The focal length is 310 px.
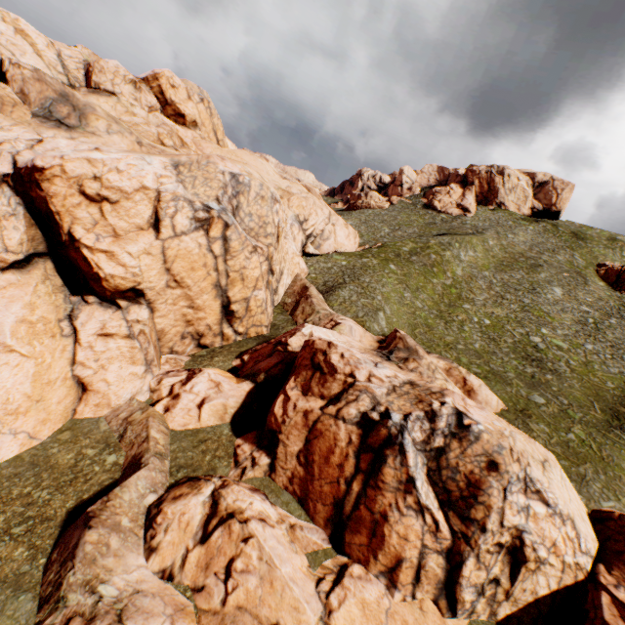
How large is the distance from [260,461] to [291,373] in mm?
5946

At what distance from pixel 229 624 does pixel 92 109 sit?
3603cm

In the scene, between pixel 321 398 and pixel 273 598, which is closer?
pixel 273 598

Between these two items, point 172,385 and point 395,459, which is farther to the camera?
point 172,385

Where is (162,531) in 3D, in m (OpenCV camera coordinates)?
(-6.34, 9.27, 13.22)

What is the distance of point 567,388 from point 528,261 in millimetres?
36625

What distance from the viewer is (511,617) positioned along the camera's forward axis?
13141mm

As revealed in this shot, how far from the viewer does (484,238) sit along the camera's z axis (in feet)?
203

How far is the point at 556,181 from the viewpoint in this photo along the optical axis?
7894cm

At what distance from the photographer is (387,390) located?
59.3 feet

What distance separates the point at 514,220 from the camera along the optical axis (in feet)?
248

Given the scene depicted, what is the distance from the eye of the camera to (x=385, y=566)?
13406mm

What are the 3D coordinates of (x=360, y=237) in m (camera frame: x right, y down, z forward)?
(10.58, -16.35, 68.38)

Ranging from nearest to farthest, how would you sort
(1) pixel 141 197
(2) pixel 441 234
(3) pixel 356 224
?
(1) pixel 141 197, (2) pixel 441 234, (3) pixel 356 224

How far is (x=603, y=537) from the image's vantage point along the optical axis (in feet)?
48.1

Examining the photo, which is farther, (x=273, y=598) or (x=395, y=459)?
(x=395, y=459)

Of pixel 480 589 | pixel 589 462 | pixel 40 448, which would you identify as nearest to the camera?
pixel 480 589

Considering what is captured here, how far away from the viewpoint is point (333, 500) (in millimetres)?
15336

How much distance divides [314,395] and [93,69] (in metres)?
44.3

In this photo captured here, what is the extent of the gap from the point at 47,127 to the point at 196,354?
20.7 metres

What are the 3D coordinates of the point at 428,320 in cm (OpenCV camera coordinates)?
(1449, 104, 3912)

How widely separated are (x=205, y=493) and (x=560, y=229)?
89.7 m
